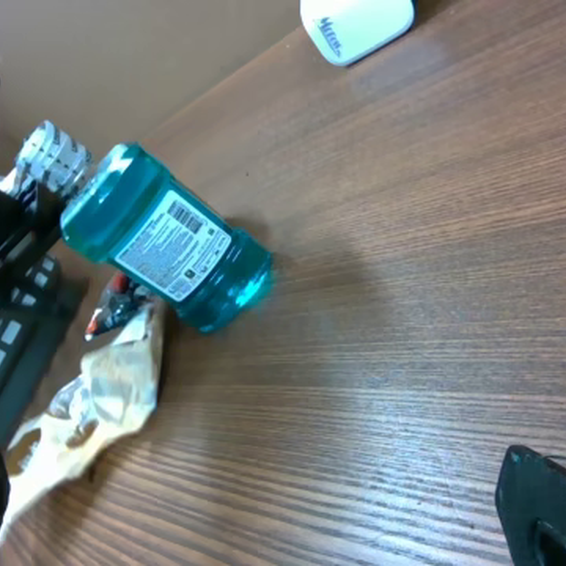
- width (the blue mouthwash bottle seen at (140, 225)): 6.6 cm.
- the blue mouthwash bottle seen at (140, 225) range from camera: 31.7 cm.
- max dimension of the blue mouthwash bottle seen at (140, 225): 13.4 cm.
